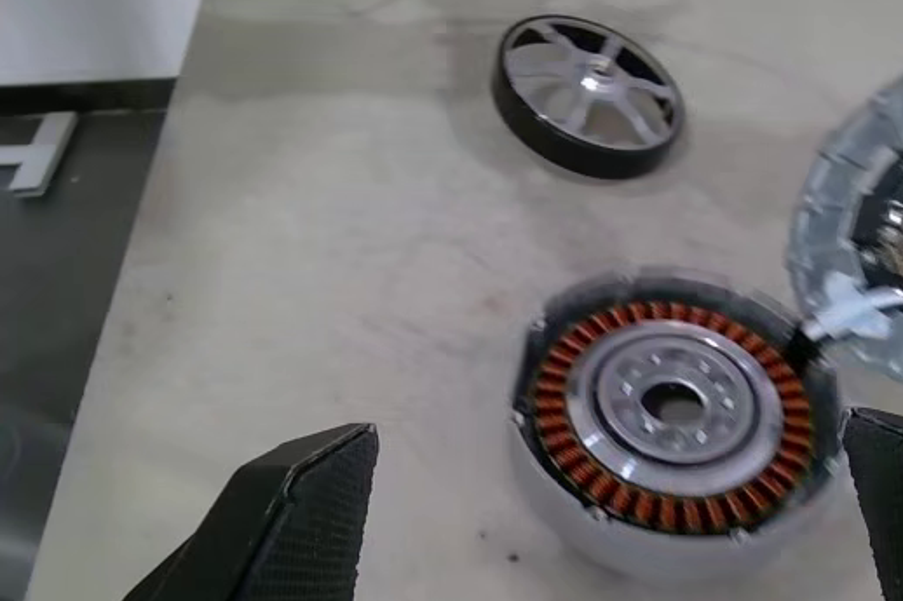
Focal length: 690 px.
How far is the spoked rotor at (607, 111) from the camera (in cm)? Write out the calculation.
Physical size: about 8.3 cm
Edge pixels: (499, 46), (669, 148)
Apparent size = sqrt((669 - 499)^2 + (148 - 46)^2) = 198 px
Distance = focal length * physical size / apparent size = 690 * 8.3 / 198 = 28.9 cm
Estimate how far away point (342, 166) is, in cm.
28.8
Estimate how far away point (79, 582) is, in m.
0.18
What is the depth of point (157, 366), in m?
0.22
